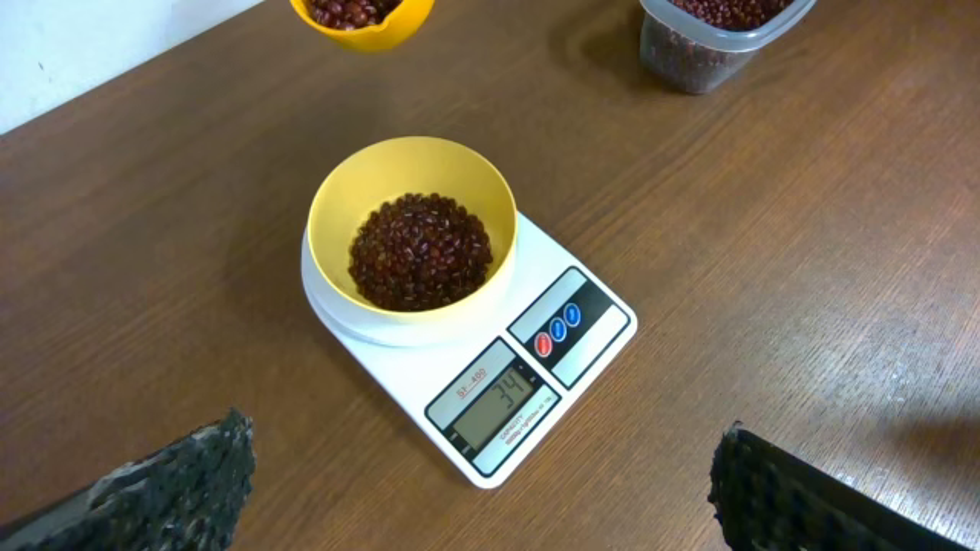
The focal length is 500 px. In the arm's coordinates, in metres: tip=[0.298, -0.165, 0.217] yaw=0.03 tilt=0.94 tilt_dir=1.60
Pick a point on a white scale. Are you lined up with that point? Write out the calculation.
White scale: pixel (484, 387)
Where the gripper would land, going straight down: (490, 508)
Offset right in the picture: about -0.004 m
Offset up in the picture: about 0.068 m
Picture right, in the arm's axes = (cos(yaw), sin(yaw)) = (cos(0.03), sin(0.03)) = (1.000, 0.030)
Picture up, in the arm's axes = (-sin(yaw), cos(yaw)) = (-0.030, 1.000)
Move = offset right * picture right + offset up * picture up = -0.004 * (1.000, 0.030) + 0.068 * (-0.030, 1.000) = (-0.006, 0.068) m
New position = tip + move = (0.298, -0.165) + (-0.006, 0.068) = (0.292, -0.097) m
Length of the move = sqrt((-0.006)^2 + 0.068^2) = 0.068 m
Lined up (within 0.02 m)? 0.068 >= 0.02, so no
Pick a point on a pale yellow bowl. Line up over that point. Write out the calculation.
Pale yellow bowl: pixel (406, 166)
Where the gripper would land, going straight down: (490, 508)
Offset right in the picture: about -0.055 m
Offset up in the picture: about 0.199 m
Picture right, in the arm's axes = (cos(yaw), sin(yaw)) = (cos(0.03), sin(0.03)) = (1.000, 0.030)
Picture up, in the arm's axes = (-sin(yaw), cos(yaw)) = (-0.030, 1.000)
Move = offset right * picture right + offset up * picture up = -0.055 * (1.000, 0.030) + 0.199 * (-0.030, 1.000) = (-0.061, 0.197) m
New position = tip + move = (0.298, -0.165) + (-0.061, 0.197) = (0.237, 0.032) m
Length of the move = sqrt((-0.061)^2 + 0.197^2) = 0.206 m
Lined up to begin with (within 0.02 m)? 0.206 >= 0.02, so no
